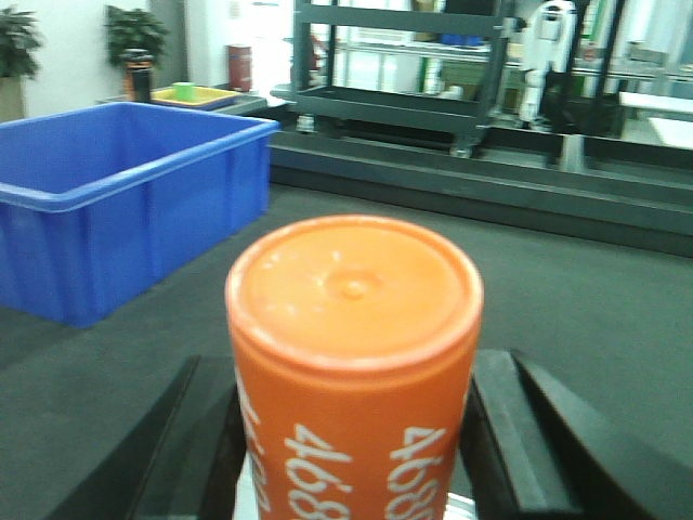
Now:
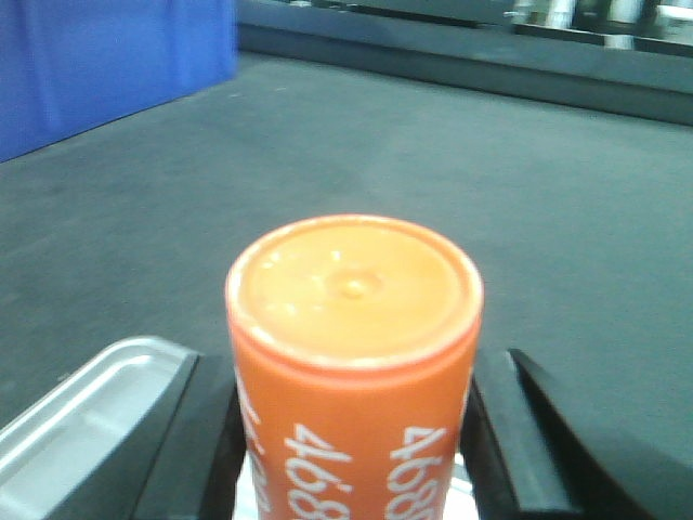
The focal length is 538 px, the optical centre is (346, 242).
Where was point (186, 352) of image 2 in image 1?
hidden
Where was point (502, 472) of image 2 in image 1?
on the gripper
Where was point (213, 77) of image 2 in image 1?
[252, 216]
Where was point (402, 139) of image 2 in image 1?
hidden
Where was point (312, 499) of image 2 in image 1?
moved
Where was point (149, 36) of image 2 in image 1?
[213, 202]
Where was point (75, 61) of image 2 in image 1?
[170, 230]
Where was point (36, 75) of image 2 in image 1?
[149, 245]
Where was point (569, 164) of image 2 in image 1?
[504, 283]
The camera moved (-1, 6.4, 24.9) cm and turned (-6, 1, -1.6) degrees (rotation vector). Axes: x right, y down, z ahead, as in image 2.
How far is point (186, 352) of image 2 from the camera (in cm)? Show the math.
Match in image 1: hidden, so can't triangulate
Depth ≈ 26.9 cm
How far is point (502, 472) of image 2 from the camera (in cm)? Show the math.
Match in image 1: it moves with the camera, so can't triangulate
Depth ≈ 7.3 cm
